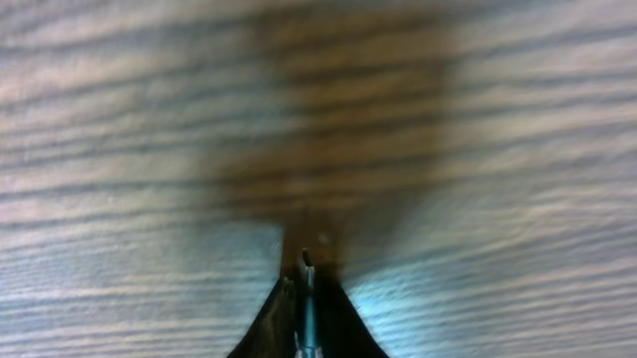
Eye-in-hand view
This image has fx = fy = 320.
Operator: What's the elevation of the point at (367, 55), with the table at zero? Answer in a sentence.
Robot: Measured up from the table, the point at (367, 55) is at 0.0 centimeters.
